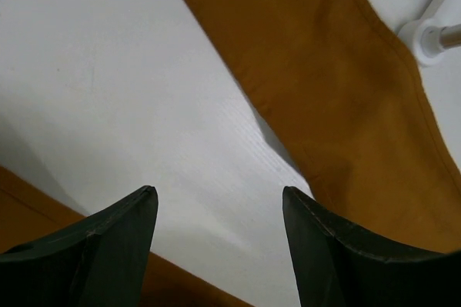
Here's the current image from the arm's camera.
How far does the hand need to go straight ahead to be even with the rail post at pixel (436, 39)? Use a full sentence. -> The axial distance from the jaws to the rail post at pixel (436, 39) is 23.8 cm.
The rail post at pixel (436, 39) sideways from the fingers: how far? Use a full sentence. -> To be in line with the rail post at pixel (436, 39), the fingertips should slide 24.2 cm right.
